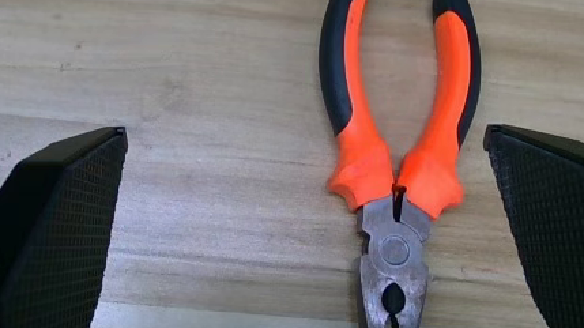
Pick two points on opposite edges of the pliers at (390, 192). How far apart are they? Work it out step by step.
Physical span: about 4.5 cm
Edges: (334, 192), (463, 192)
Span in pixels = 463 - 334 = 129 px
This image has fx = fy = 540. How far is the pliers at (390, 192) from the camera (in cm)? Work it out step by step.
Depth = focal length * physical span / span in pixels = 540 * 4.5 / 129 = 18.8 cm
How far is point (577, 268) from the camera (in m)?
0.075
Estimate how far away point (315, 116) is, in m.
0.207
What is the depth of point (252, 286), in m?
0.183
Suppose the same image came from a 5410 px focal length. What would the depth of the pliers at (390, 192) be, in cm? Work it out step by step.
Depth = focal length * physical span / span in pixels = 5410 * 4.5 / 129 = 188.7 cm
